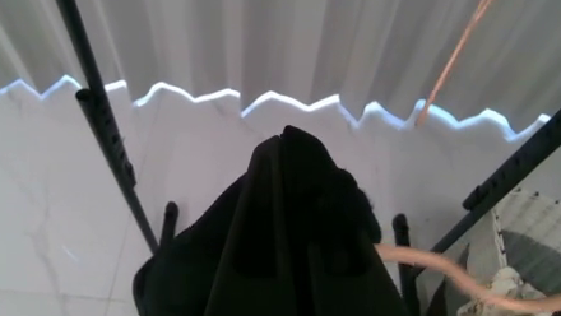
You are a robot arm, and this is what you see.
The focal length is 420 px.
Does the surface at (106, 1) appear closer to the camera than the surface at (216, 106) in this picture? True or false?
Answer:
true
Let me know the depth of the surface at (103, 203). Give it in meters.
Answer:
approx. 1.26 m
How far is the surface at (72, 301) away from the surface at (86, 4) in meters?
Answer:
approx. 0.86 m
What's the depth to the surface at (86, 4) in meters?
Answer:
approx. 1.19 m
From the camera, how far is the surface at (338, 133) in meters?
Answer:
approx. 1.51 m
